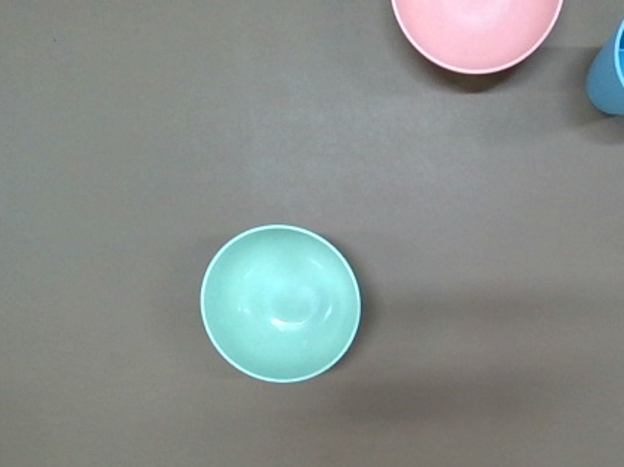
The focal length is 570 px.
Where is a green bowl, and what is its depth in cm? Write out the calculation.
Pixel: (281, 303)
Endpoints: (201, 303), (360, 303)
Span in pixels = 360 - 201 = 159 px
Physical span ≈ 13.5 cm
Distance from the camera = focal length * physical span / span in pixels = 570 * 13.5 / 159 = 48.4 cm
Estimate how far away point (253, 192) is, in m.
0.518
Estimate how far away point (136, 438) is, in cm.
55.8
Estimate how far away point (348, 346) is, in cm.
48.9
